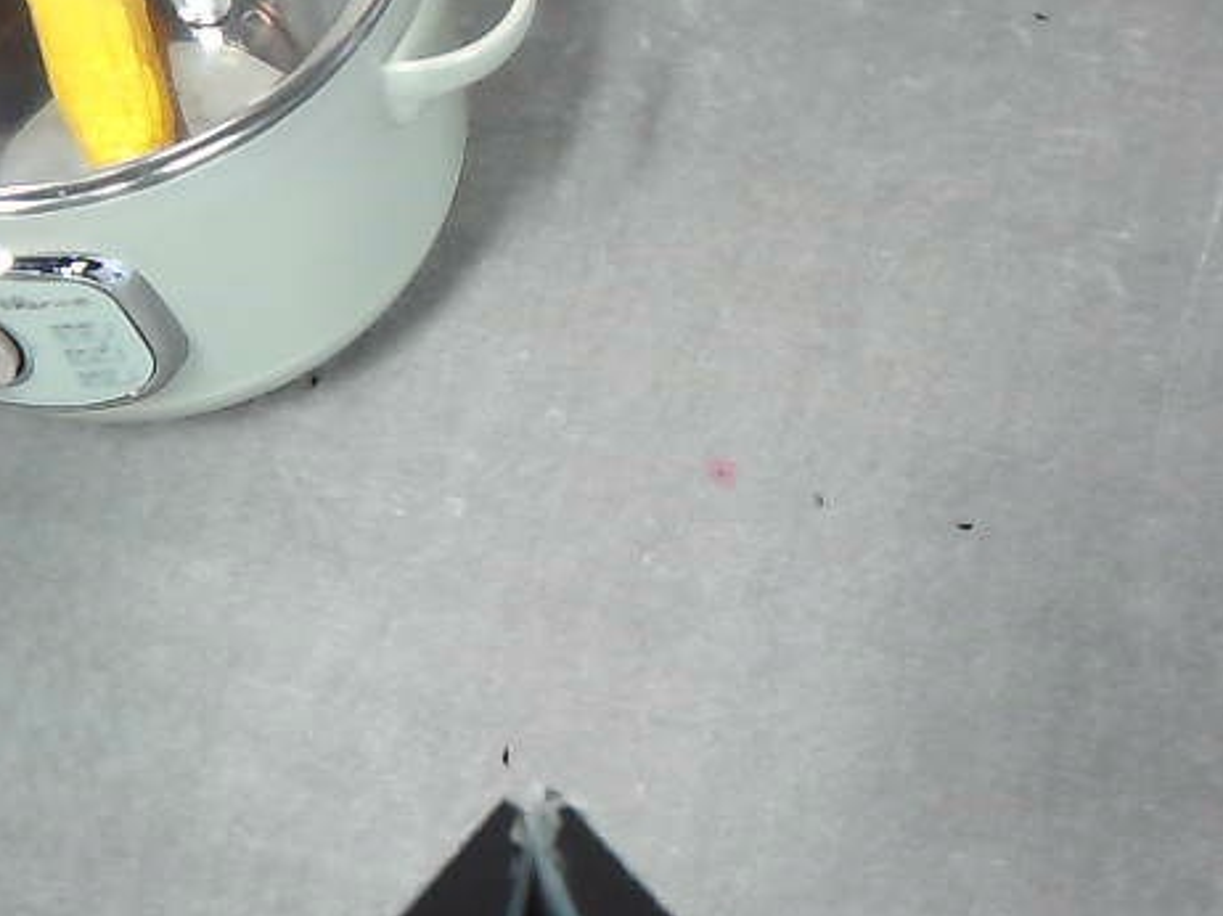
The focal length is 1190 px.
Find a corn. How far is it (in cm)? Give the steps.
Pixel: (99, 62)
Opposite edges: (46, 73), (160, 39)
Size in the image = sqrt((160 - 46)^2 + (73 - 39)^2) = 119 px
Physical size: about 4.1 cm
Distance = focal length * physical size / size in the image = 1190 * 4.1 / 119 = 41.0 cm
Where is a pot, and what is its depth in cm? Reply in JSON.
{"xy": [207, 260], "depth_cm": 35.5}
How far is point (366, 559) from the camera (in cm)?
43.0
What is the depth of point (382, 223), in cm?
39.9
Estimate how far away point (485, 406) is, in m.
0.451
